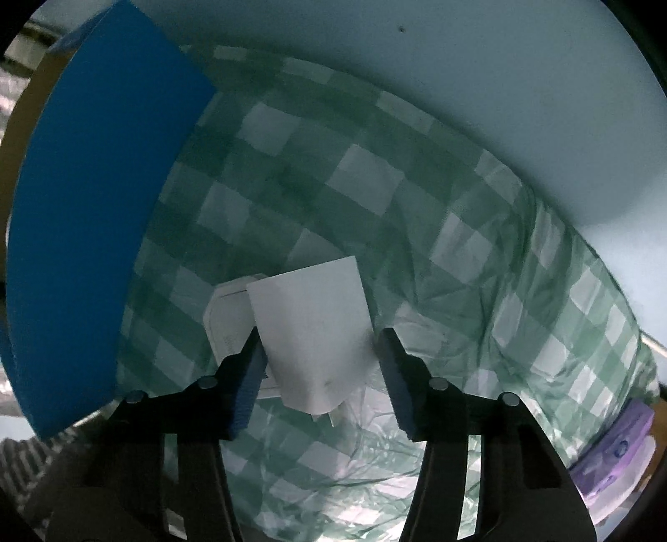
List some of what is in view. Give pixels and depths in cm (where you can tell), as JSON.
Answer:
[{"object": "pale wall", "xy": [458, 62]}, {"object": "white adapter block", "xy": [313, 325], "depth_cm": 9.2}, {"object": "checked cloth", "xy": [375, 187], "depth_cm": 13.0}]

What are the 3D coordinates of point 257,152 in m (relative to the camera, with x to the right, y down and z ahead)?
(-0.040, -0.069, 0.136)

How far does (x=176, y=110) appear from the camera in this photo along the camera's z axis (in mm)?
118

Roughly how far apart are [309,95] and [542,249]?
17.3 centimetres

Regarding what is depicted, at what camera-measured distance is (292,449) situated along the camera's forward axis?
14.6cm

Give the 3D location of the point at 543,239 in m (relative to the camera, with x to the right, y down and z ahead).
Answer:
(0.138, -0.019, 0.117)

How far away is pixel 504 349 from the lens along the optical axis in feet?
0.410

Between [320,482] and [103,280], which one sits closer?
[103,280]

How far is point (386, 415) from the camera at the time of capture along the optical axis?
0.137 meters

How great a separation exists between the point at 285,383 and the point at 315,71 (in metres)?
0.175

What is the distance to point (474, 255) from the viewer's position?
12.5 centimetres

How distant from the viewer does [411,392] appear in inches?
2.73

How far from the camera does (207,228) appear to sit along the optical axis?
143 mm

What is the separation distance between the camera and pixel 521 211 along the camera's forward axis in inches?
4.68

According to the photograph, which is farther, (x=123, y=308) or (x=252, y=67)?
(x=123, y=308)

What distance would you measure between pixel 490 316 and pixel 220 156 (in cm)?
18.9

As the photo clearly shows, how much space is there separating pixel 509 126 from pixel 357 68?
0.096m

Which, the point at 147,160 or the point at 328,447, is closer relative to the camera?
the point at 147,160
